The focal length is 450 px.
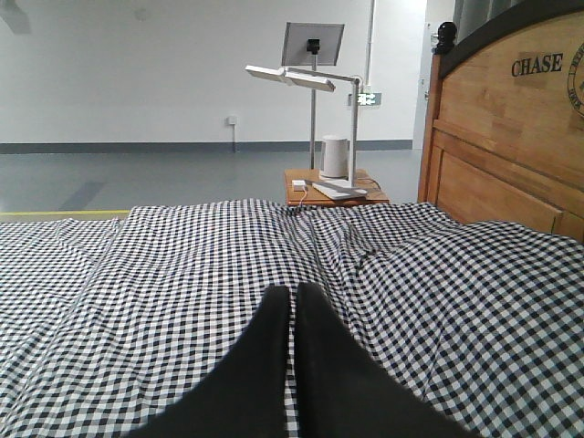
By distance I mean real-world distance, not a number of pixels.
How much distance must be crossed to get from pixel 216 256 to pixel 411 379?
0.519 meters

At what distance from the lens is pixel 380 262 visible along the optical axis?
1021mm

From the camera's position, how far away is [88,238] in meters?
1.347

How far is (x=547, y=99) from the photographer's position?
967mm

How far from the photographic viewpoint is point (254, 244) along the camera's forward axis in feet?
3.693

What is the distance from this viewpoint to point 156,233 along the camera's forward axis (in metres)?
1.254

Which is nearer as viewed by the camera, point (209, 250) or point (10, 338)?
point (10, 338)

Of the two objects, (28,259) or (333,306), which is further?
(28,259)

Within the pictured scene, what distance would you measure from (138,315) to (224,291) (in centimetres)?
16.7

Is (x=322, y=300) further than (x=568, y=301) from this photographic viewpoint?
No

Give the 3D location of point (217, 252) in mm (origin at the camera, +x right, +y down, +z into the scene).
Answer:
(-183, 120, 1093)

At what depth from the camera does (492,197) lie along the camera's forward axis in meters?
1.189

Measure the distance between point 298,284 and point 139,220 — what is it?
63.4cm

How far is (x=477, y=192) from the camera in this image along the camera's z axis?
1.268m

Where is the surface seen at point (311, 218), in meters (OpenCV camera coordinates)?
(0.058, 0.049, 1.422)

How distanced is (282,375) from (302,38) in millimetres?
2115

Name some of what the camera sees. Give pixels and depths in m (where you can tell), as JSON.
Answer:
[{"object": "brown bedside table", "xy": [315, 197], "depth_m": 1.761}, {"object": "wooden headboard", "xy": [511, 137], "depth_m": 1.095}, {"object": "white lamp", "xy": [301, 77]}]

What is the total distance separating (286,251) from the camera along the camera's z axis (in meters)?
1.093
